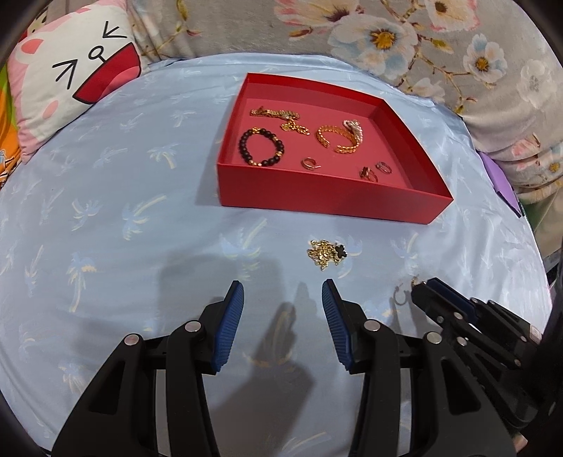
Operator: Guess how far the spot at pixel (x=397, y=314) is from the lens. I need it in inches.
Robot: ~6 in
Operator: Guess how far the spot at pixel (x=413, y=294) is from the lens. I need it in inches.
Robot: ~6 in
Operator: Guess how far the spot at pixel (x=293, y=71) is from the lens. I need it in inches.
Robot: ~14 in
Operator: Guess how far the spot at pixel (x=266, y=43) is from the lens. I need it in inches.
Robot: ~15 in
